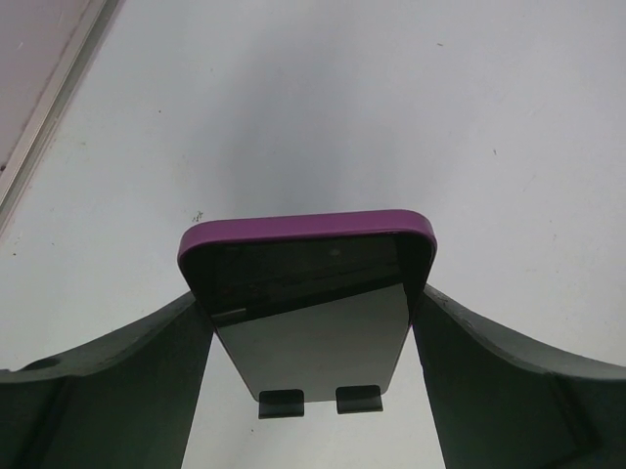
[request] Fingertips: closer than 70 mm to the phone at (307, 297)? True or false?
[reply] True.
